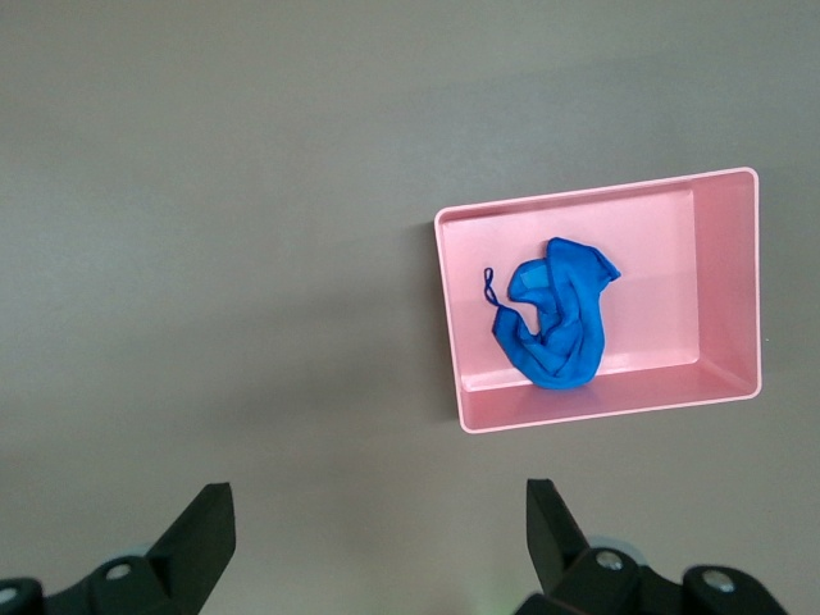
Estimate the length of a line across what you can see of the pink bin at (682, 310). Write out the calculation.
Physical span ≈ 33.4 cm
Opposite edges: (448, 321), (757, 281)
Span in the image = sqrt((757 - 448)^2 + (321 - 281)^2) = 312 px
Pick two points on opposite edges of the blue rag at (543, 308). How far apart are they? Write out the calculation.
Physical span ≈ 16.9 cm
Opposite edges: (529, 377), (559, 238)
Span in the image = sqrt((559 - 529)^2 + (377 - 238)^2) = 142 px
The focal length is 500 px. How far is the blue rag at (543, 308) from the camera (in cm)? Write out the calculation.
Distance from the camera = focal length * physical span / span in the image = 500 * 16.9 / 142 = 59.5 cm
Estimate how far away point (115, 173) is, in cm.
58.9
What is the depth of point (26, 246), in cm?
60.7
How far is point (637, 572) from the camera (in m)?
0.101
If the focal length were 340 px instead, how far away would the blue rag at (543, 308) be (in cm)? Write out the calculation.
Distance from the camera = focal length * physical span / span in the image = 340 * 16.9 / 142 = 40.5 cm
